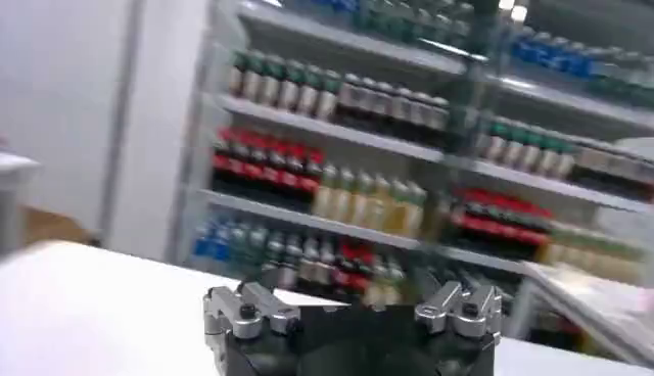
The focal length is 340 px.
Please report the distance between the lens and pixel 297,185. ~1304 millimeters
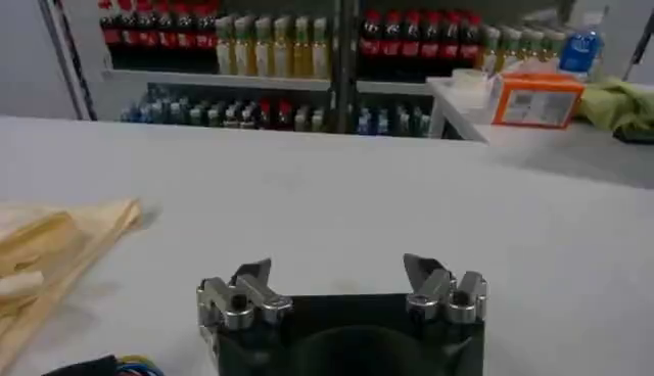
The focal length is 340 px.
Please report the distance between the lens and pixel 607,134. ~662 millimeters
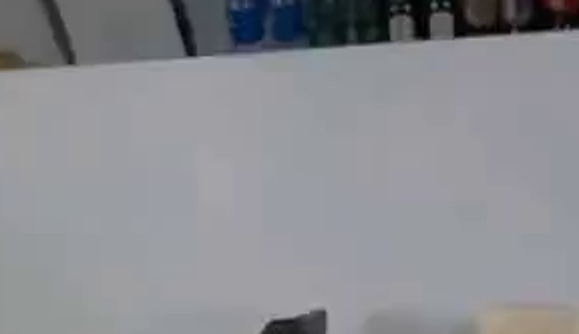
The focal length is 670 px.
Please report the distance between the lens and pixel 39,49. ~2111 millimeters
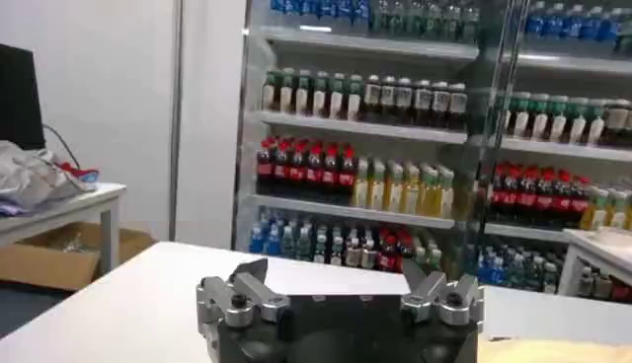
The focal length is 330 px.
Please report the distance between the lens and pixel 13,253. ~1687 millimeters
